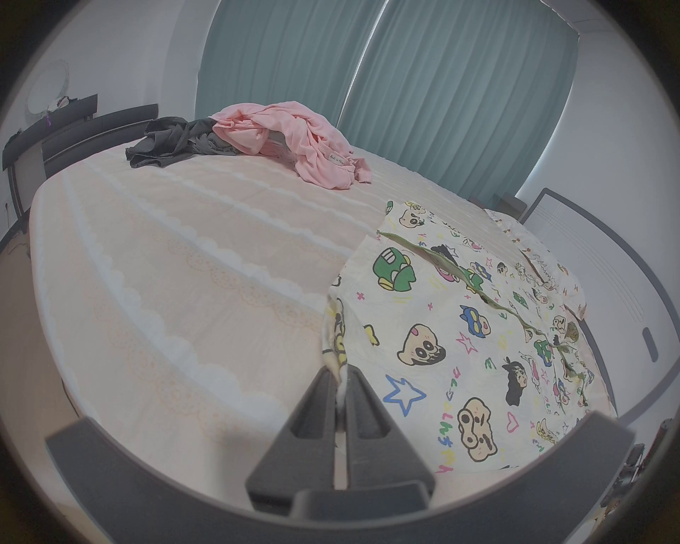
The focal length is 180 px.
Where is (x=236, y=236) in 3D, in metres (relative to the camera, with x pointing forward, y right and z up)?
(0.160, -0.099, 0.034)

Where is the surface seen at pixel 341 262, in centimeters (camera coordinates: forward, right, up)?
(17.9, 0.2, 0.9)

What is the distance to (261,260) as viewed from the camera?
0.149m

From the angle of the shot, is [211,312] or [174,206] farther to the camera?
[174,206]

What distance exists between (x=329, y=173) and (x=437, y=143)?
139.7cm

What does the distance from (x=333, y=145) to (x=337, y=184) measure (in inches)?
3.15

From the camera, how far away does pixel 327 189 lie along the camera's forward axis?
32.0 cm

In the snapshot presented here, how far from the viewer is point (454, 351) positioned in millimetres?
127

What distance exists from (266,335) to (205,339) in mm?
37

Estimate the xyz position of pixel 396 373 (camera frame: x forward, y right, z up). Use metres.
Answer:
(0.101, 0.035, -0.062)

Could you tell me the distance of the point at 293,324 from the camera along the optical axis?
11.7 centimetres

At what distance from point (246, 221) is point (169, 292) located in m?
0.109

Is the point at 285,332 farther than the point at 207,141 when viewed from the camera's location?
No

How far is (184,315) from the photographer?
0.094 m

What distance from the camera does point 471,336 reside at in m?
0.154

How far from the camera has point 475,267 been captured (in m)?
0.273

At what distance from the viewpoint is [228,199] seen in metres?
0.203

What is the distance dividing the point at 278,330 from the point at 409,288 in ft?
0.415

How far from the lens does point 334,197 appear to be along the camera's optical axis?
0.981 ft

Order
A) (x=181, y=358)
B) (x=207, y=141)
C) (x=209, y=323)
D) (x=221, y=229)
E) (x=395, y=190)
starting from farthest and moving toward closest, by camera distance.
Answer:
(x=395, y=190), (x=207, y=141), (x=221, y=229), (x=209, y=323), (x=181, y=358)

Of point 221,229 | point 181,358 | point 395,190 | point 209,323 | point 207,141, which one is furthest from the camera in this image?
point 395,190

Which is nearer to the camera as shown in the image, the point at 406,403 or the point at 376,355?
the point at 406,403

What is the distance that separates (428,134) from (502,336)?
1552mm
